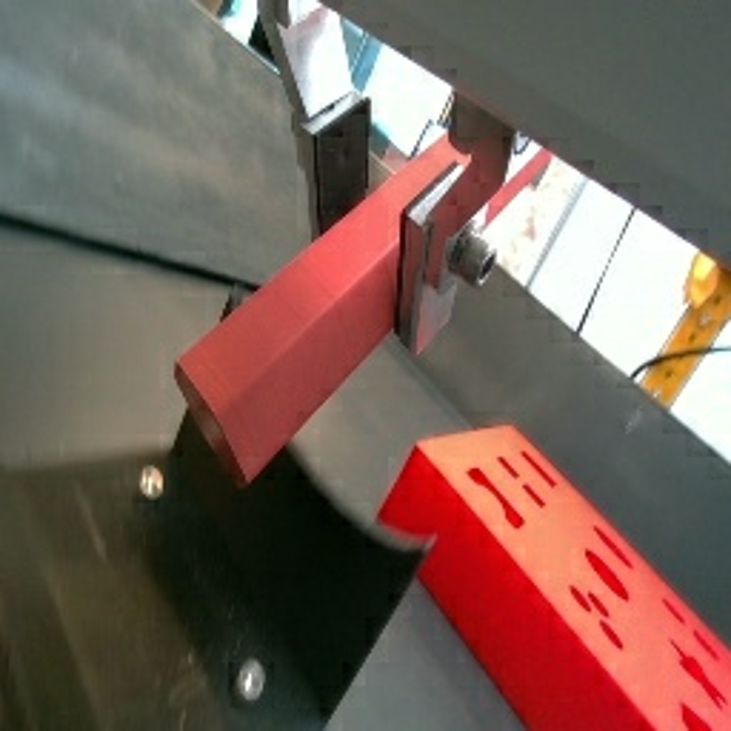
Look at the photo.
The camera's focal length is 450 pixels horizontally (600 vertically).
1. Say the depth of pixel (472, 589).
258 millimetres
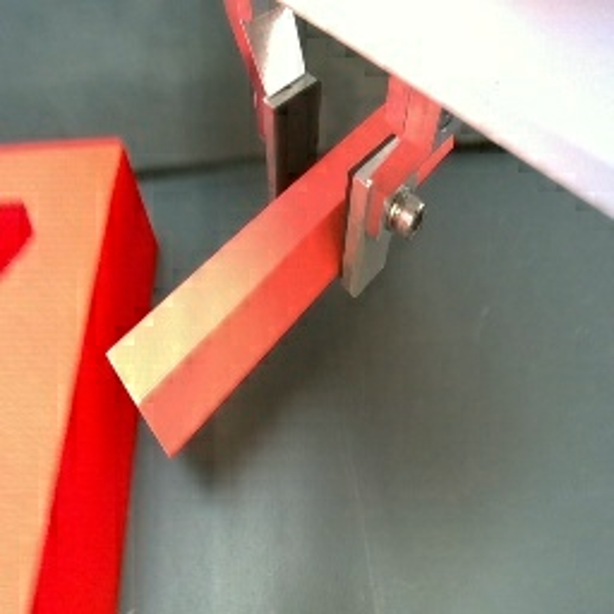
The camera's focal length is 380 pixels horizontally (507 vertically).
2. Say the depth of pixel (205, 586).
132 millimetres
